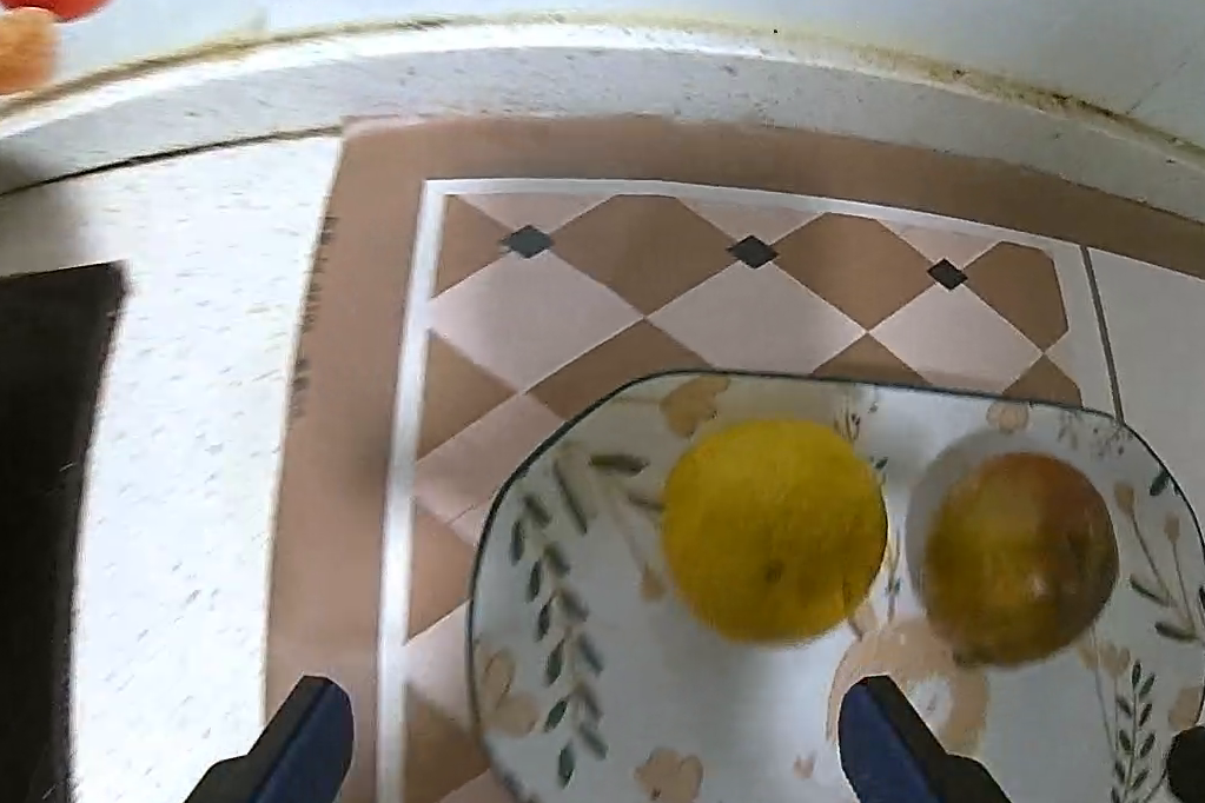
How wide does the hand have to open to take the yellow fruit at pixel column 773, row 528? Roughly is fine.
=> About 60 millimeters
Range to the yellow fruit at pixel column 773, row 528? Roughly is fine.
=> About 175 millimeters
